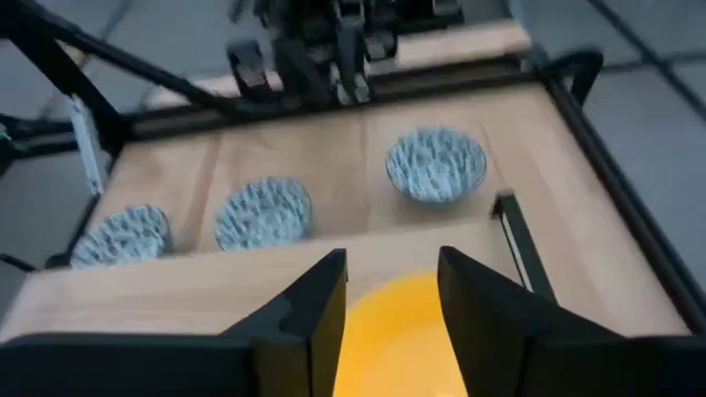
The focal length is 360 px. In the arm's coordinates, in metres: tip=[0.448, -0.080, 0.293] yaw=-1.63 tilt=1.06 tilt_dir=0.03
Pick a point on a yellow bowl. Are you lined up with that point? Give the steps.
Yellow bowl: at (393, 338)
Where the gripper would land if lowered vertically: (403, 352)
Offset right in the image: about -0.005 m
Offset up in the image: about 0.007 m
Image right, in the arm's axes = (cos(yaw), sin(yaw)) = (cos(-1.63), sin(-1.63)) = (-0.059, -0.998)
Image up, in the arm's axes = (-sin(yaw), cos(yaw)) = (0.998, -0.059)
Move = offset right * image right + offset up * image up = -0.005 * (-0.059, -0.998) + 0.007 * (0.998, -0.059) = (0.007, 0.005) m
New position = tip + move = (0.448, -0.080) + (0.007, 0.005) = (0.455, -0.075) m
Distance to move = sqrt(0.007^2 + 0.005^2) = 0.009 m
Lined up (within 0.02 m)? 0.009 < 0.02, so yes
